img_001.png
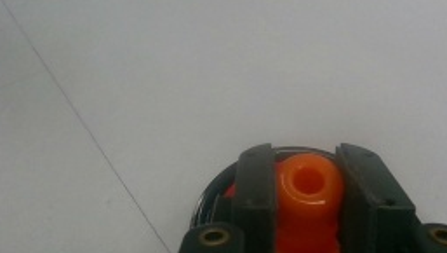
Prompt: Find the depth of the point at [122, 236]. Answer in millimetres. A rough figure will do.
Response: 133 mm

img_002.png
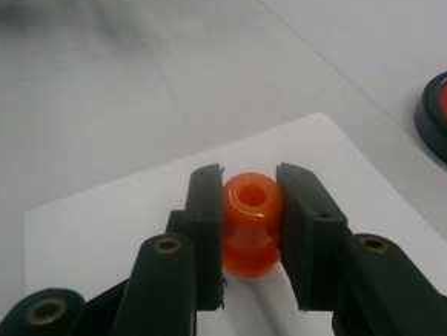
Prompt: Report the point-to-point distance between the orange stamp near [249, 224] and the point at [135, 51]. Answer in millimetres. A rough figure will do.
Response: 167 mm

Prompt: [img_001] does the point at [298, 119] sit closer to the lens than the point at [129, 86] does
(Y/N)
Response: Y

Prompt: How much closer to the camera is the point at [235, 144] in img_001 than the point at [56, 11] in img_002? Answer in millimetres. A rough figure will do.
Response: 90 mm

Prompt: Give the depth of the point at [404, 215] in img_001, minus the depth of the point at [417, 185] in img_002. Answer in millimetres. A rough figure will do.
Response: -69 mm

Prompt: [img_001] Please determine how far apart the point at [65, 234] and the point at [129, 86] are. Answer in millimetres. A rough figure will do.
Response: 78 mm

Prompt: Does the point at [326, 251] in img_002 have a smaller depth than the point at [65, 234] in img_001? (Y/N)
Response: Y

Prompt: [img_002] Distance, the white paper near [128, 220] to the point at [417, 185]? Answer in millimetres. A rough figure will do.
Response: 120 mm

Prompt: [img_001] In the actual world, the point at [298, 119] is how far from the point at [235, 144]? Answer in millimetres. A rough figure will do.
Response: 30 mm

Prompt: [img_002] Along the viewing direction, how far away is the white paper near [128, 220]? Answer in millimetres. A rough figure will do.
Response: 134 mm

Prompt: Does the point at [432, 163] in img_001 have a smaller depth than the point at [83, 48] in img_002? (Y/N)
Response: Y

